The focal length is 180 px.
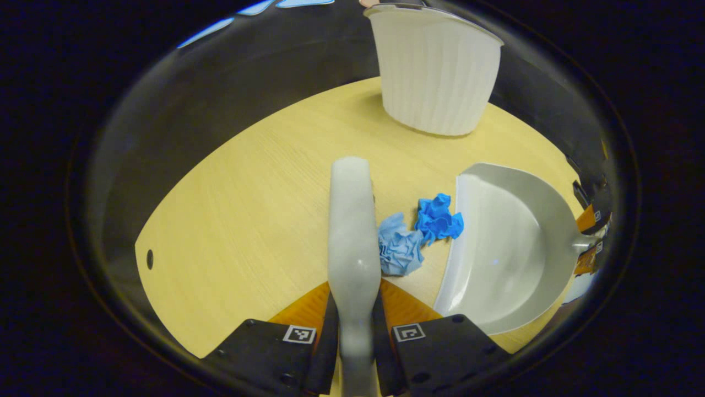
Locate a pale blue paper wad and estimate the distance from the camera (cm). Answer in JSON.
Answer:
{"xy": [399, 248], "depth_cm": 14.7}

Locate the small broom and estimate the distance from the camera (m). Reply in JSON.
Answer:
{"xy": [352, 232], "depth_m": 0.124}

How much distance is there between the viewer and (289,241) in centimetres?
18.4

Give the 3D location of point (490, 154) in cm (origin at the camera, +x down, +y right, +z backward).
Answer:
(-9.6, 24.7, -23.3)

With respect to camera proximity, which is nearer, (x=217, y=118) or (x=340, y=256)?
(x=340, y=256)

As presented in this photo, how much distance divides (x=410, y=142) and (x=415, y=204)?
0.423 feet

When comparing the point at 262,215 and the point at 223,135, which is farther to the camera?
the point at 223,135

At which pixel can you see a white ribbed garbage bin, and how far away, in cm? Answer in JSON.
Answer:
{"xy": [434, 76], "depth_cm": 16.1}

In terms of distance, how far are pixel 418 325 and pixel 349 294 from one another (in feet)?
0.170

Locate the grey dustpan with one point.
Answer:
(507, 248)

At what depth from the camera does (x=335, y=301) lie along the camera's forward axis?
103 mm

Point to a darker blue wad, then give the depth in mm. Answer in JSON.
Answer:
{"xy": [438, 217], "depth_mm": 157}

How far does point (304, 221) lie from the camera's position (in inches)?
7.72

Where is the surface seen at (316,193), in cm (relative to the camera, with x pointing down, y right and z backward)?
(-1.1, -4.4, -21.7)

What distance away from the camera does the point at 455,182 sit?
20.7 centimetres

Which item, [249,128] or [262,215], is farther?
[249,128]

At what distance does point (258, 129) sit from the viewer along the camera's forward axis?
1.089 ft

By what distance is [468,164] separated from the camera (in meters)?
0.223

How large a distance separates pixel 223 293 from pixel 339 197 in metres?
0.201

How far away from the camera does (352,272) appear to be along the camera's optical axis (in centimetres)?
10.7

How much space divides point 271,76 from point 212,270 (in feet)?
1.463

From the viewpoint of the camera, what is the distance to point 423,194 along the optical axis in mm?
202
